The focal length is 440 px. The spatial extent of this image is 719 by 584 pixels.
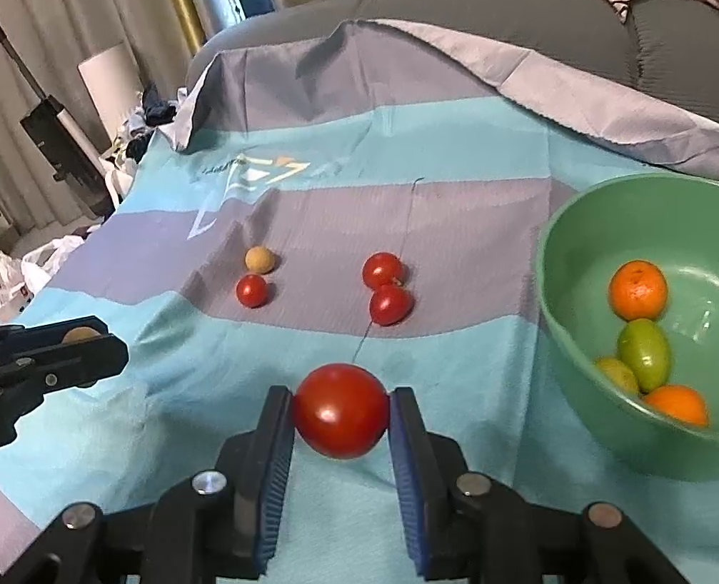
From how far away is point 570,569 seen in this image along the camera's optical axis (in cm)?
6.1

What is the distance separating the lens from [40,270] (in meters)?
0.66

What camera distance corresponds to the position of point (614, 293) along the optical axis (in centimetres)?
25.4

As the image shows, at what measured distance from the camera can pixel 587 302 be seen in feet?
0.88

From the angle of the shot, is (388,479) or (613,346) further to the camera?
(613,346)

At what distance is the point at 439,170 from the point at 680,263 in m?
0.27

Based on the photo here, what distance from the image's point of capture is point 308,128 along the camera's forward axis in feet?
2.14

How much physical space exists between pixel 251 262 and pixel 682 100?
56.4cm

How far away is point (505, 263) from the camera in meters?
0.30

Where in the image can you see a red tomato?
[340,420]

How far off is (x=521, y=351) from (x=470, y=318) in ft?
0.17

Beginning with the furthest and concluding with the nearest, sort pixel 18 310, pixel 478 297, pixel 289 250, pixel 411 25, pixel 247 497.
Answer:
1. pixel 18 310
2. pixel 411 25
3. pixel 289 250
4. pixel 478 297
5. pixel 247 497

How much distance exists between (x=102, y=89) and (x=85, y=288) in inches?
35.70

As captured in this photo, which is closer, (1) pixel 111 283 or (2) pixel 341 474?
(2) pixel 341 474

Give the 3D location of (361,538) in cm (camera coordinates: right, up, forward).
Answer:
(0.2, -11.5, 18.1)

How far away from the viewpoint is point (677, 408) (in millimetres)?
167

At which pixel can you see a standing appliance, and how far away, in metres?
(51,138), 1.119 metres

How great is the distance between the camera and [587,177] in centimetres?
38.6

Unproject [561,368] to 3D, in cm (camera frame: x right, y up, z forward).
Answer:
(10.0, -3.8, 19.8)
